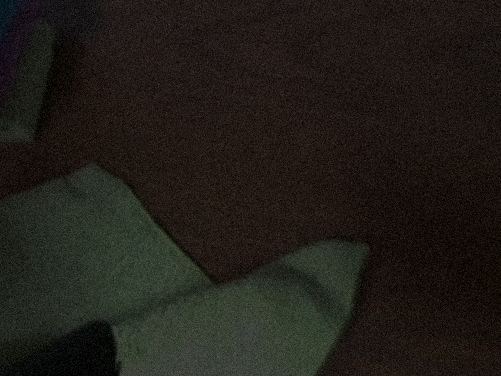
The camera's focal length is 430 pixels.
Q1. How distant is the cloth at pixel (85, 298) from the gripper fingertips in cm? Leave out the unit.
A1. 22.1

